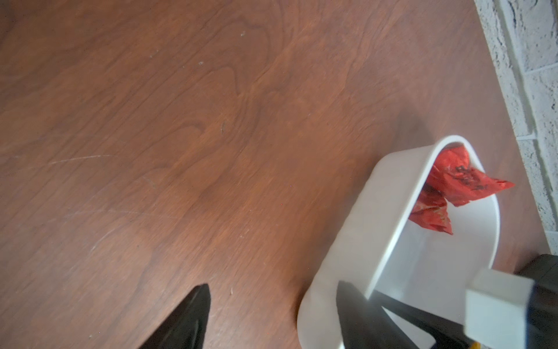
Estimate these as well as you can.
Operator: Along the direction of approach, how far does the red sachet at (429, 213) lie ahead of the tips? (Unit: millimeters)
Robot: 122 millimeters
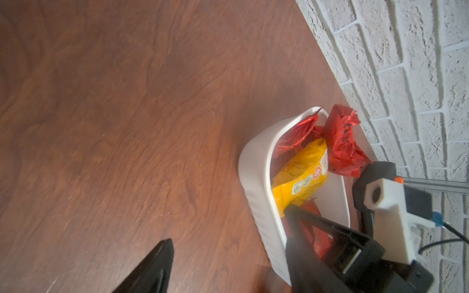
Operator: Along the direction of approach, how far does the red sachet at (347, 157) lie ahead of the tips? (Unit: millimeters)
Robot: 134 millimeters
